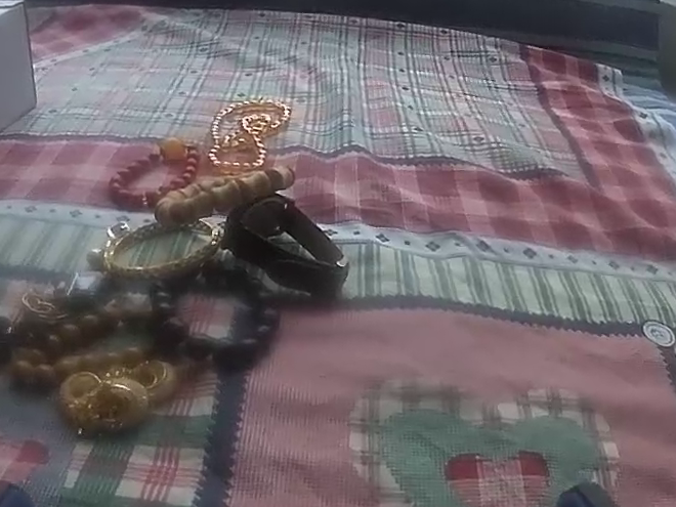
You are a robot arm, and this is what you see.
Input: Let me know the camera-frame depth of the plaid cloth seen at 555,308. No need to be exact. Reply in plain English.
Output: The depth is 14 inches.
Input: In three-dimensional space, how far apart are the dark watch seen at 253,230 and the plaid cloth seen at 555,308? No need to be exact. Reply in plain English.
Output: About 7 inches.
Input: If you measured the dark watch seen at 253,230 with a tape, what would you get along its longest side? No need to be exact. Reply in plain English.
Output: It's 3 inches long.
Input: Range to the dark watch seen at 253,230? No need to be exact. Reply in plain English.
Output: 13 inches or so.
